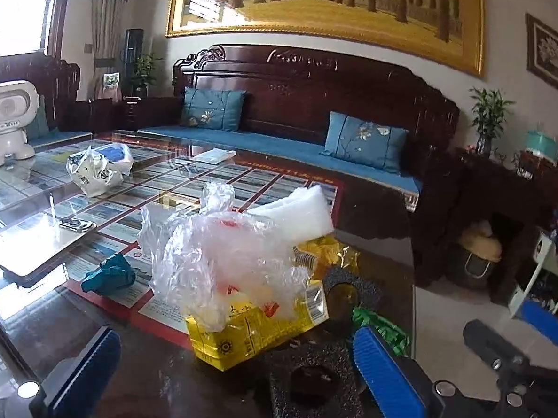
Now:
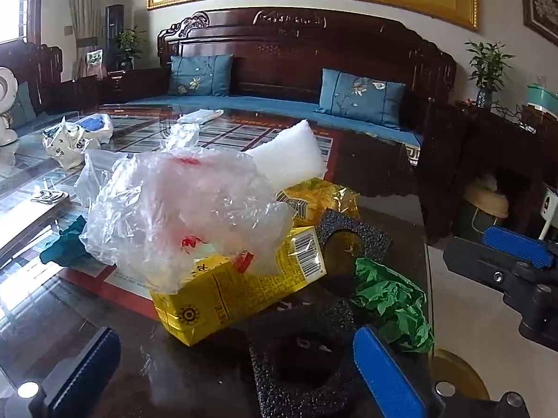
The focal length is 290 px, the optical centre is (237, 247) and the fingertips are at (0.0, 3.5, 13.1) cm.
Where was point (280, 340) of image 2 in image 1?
[293, 370]
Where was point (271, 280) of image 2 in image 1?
[287, 322]
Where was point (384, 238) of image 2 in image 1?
[378, 290]
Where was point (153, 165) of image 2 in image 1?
[204, 228]
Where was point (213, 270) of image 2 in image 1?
[244, 313]
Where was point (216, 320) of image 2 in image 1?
[244, 352]
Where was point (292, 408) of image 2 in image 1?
out of view
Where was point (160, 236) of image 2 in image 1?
[213, 287]
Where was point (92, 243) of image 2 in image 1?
[159, 289]
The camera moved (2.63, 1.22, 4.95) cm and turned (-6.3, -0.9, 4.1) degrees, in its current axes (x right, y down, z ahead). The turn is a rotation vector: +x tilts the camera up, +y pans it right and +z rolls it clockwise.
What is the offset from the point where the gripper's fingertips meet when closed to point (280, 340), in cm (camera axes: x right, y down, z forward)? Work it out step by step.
Same point in image 1: (293, 370)
Lens distortion: too large to triangulate
Estimated depth ≈ 16.2 cm
Right of the camera ≈ 2.5 cm
Down from the camera ≈ 5.4 cm
From the fingertips = (right, down, depth) − fingertips = (2.5, 5.4, 16.2) − (0.0, 3.5, 13.1) = (2.5, 1.9, 3.1) cm
Between the fingers? no
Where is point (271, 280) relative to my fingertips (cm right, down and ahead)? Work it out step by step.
Same point in image 1: (287, 322)
Lens distortion: small
Without the rotation = (287, 322) rotated by (6.3, 0.9, -4.1) degrees = (295, 285)
Parallax in x = 295 − 271 = 24 px
Pixels from centre = 295 − 237 = 58 px
Depth = (focal length × move right − pixels from centre × move ahead) ÷ parallax = (290 × 2.63 − 58 × 4.95) ÷ 24 = (762.7 − 287.1) ÷ 24 = 475.6 ÷ 24 = 19.8 cm
Right of the camera = (x − centre x) × depth ÷ focal length = (271 − 237) × 19.8 ÷ 290 = 2.3 cm
Down from the camera = (y − centre y) × depth ÷ focal length = (280 − 247) × 19.8 ÷ 290 = 2.3 cm
From the fingertips = (right, down, depth) − fingertips = (2.3, 2.3, 19.8) − (0.0, 3.5, 13.1) = (2.3, -1.2, 6.7) cm
Between the fingers? no
